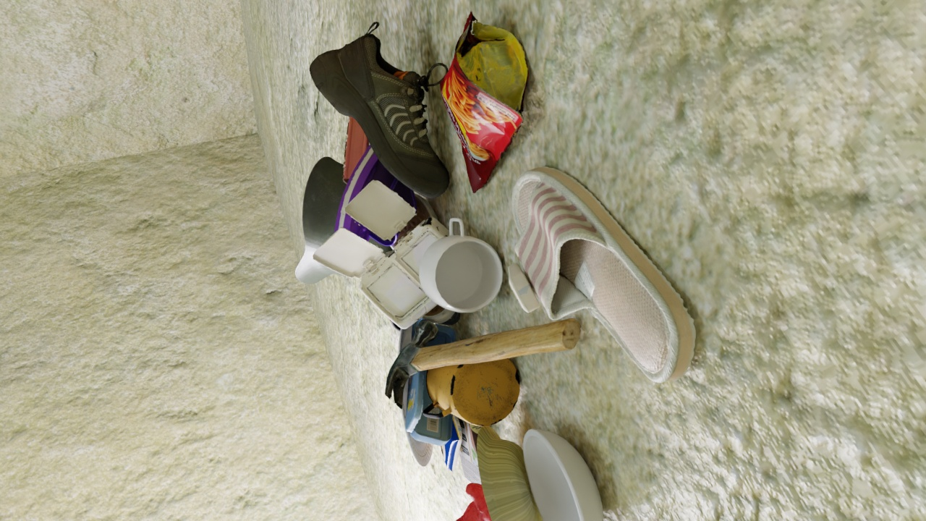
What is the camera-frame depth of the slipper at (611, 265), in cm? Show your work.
Edge pixels: (515, 183), (681, 375)
Real size across the view ~ 22.3 cm
Size in the image = sqrt((681 - 515)**2 + (375 - 183)**2) = 254 px
Focal length ~ 660 px
Depth = focal length * real size / size in the image = 660 * 22.3 / 254 = 57.9 cm
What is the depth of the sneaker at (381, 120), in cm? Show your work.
Edge pixels: (326, 52), (445, 191)
Real size across the view ~ 24.1 cm
Size in the image = sqrt((445 - 326)**2 + (191 - 52)**2) = 183 px
Depth = focal length * real size / size in the image = 660 * 24.1 / 183 = 86.9 cm
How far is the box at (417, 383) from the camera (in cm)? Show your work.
Edge pixels: (435, 323), (433, 444)
Real size across the view ~ 17.8 cm
Size in the image = sqrt((435 - 433)**2 + (444 - 323)**2) = 121 px
Depth = focal length * real size / size in the image = 660 * 17.8 / 121 = 97.1 cm
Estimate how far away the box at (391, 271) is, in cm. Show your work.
Edge pixels: (340, 228), (441, 309)
Real size across the view ~ 17.0 cm
Size in the image = sqrt((441 - 340)**2 + (309 - 228)**2) = 129 px
Depth = focal length * real size / size in the image = 660 * 17.0 / 129 = 87.0 cm
